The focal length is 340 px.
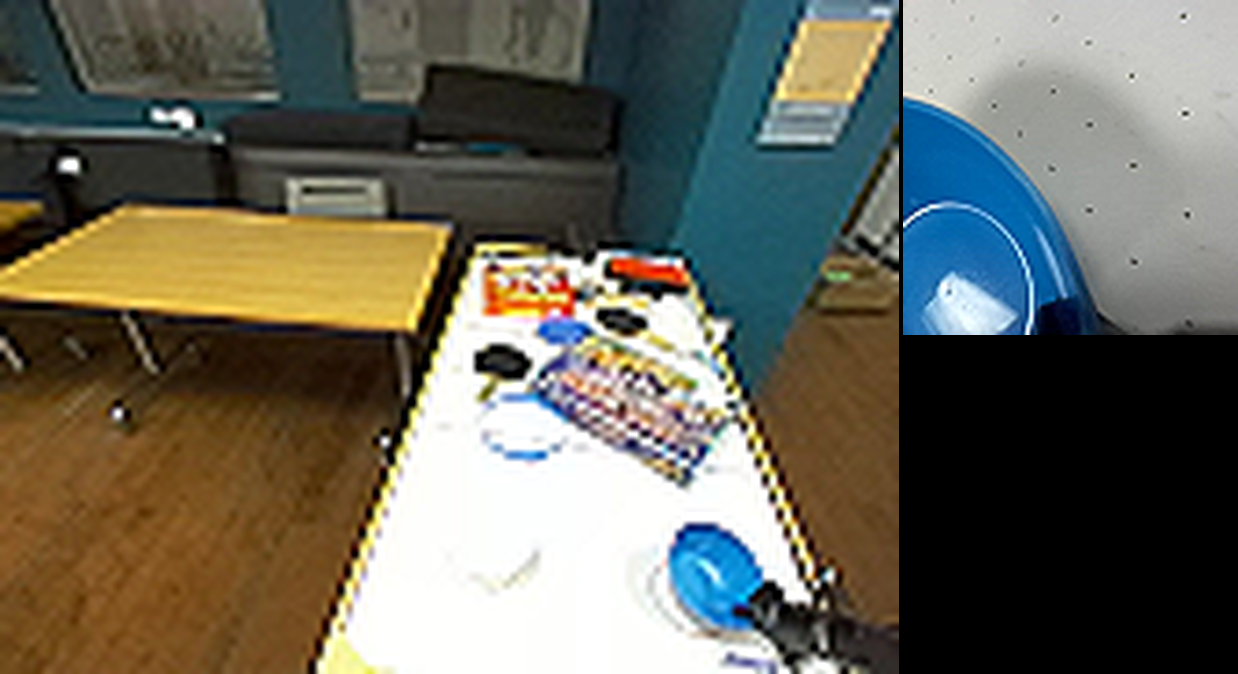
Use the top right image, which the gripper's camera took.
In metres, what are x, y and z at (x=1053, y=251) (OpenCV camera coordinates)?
(-0.004, 0.019, 0.075)

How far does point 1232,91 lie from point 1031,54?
8.6cm

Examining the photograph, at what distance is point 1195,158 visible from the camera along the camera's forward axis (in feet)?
0.399

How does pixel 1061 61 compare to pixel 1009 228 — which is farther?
pixel 1061 61

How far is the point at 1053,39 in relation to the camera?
0.154 metres

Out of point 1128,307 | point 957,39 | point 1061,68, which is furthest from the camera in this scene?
point 957,39

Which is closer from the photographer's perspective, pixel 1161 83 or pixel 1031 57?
pixel 1161 83

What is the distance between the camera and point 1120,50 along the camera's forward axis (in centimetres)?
13.7

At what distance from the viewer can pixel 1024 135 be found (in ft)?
0.517

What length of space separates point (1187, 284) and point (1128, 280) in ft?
0.066

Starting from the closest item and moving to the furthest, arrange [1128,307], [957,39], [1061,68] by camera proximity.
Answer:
1. [1128,307]
2. [1061,68]
3. [957,39]

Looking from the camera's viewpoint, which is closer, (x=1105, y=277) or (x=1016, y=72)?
(x=1105, y=277)

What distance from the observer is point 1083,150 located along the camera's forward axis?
142mm

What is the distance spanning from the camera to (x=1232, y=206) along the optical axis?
0.378 ft

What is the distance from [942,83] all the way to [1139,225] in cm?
13.9

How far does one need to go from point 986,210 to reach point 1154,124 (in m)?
0.072

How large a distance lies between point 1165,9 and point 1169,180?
63 millimetres

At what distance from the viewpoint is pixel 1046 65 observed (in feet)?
0.507

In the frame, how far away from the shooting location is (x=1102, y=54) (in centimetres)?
14.1

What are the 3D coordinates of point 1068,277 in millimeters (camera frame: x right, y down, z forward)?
(-1, 24, 75)

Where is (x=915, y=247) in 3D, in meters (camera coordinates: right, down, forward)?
(-0.076, 0.040, 0.156)

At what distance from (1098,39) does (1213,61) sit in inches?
1.78

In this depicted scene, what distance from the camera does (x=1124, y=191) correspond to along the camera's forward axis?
0.132m
